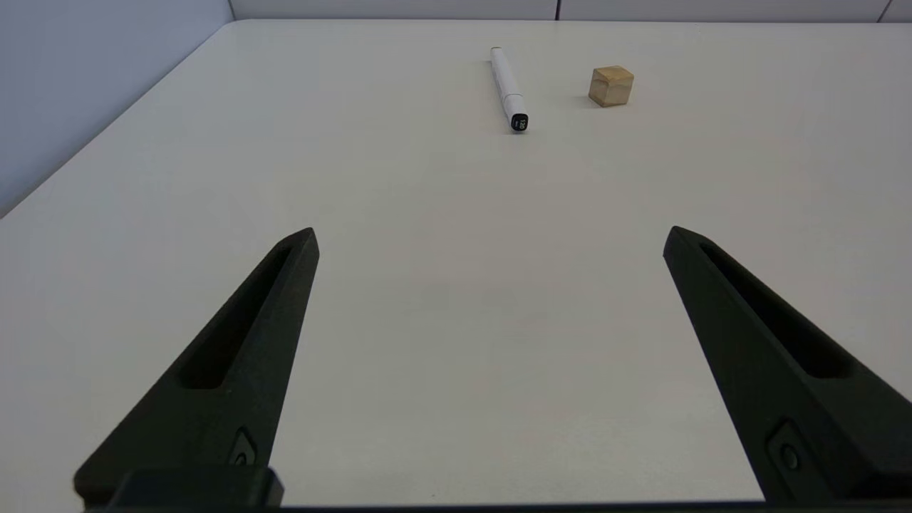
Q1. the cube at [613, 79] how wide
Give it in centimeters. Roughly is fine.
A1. 3 centimeters or so.

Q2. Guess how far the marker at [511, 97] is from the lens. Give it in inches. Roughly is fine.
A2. Looks like 15 inches.

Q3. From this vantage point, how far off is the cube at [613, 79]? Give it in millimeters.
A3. I'd say 380 millimeters.

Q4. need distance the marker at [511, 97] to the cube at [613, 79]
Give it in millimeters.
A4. Roughly 88 millimeters.

